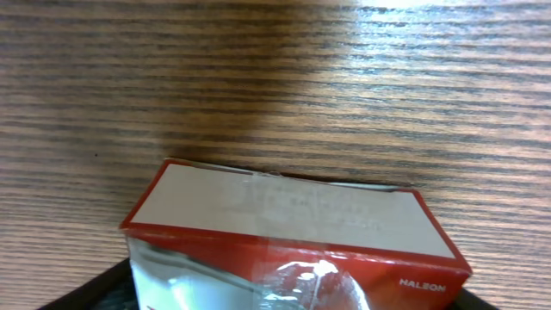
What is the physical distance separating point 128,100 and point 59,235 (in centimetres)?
6.6

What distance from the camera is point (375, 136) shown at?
0.07 meters

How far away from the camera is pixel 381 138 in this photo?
0.241 ft

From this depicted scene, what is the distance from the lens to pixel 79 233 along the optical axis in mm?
100

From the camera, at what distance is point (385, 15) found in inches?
2.31

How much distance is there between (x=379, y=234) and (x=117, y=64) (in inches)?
2.89

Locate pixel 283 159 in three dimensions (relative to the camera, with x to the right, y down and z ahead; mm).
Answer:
(2, 1, 78)

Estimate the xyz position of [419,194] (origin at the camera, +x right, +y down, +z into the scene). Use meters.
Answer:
(0.041, 0.011, 0.079)

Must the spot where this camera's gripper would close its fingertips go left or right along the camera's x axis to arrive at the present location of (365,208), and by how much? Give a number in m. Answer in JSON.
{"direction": "right", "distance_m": 0.023}

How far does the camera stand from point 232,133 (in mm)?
75

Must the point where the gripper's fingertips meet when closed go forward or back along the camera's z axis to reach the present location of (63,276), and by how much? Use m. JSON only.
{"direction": "forward", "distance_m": 0.019}

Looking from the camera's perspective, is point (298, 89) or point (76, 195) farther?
point (76, 195)

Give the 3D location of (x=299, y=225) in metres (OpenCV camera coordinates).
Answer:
(0.005, 0.015, 0.062)

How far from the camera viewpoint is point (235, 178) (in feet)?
0.24

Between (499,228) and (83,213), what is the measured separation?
0.447 ft

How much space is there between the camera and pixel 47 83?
0.07 m

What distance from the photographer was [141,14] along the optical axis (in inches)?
2.41

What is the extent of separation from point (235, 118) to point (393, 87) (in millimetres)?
40

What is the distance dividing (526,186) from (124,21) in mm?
113

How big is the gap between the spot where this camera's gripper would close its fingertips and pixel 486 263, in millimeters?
74

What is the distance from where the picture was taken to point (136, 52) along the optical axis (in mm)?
65

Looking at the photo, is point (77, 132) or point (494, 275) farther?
point (494, 275)

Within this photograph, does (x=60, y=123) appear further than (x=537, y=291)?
No

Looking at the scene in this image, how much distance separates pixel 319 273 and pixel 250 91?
45 mm

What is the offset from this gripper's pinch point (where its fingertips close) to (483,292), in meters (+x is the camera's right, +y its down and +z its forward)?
(0.079, 0.018, 0.009)
